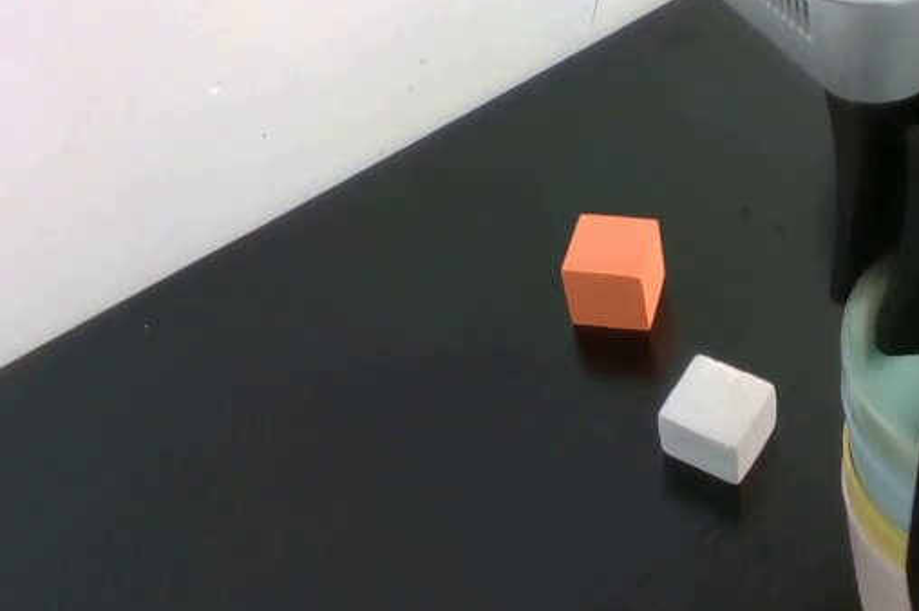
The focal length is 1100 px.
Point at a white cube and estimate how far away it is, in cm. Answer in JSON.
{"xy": [719, 414], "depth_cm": 41.8}
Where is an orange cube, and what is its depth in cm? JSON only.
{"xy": [614, 272], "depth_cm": 46.7}
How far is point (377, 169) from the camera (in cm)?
61.6
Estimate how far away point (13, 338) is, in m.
0.54
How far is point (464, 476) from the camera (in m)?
0.45
